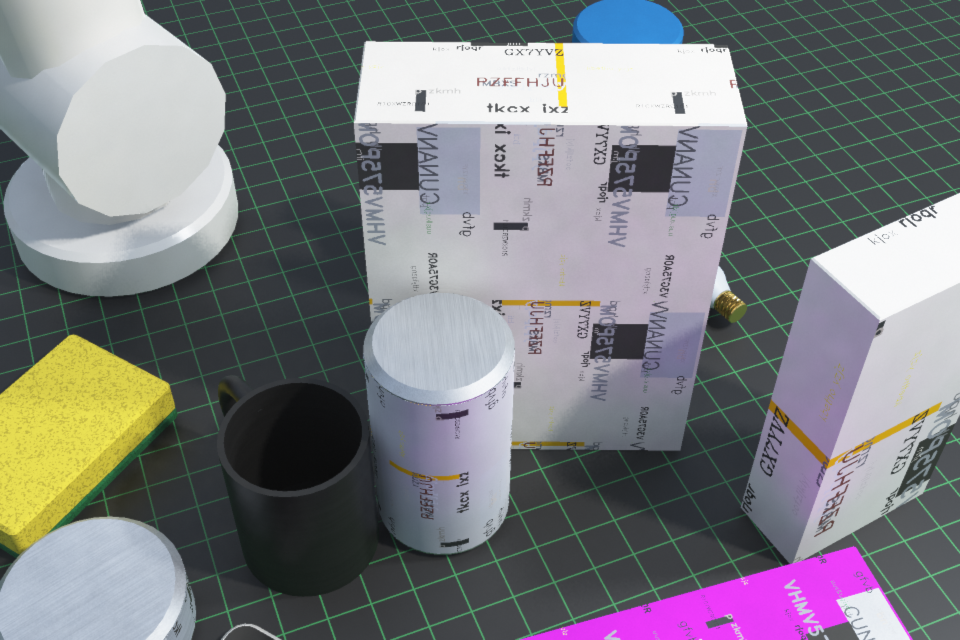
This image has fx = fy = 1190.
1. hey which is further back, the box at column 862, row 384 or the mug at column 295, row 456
the mug
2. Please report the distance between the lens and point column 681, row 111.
481 mm
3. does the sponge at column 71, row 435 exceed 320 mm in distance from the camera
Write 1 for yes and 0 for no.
1
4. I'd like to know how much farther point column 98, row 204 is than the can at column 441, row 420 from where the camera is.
148 mm
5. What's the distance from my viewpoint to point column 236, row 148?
804 mm
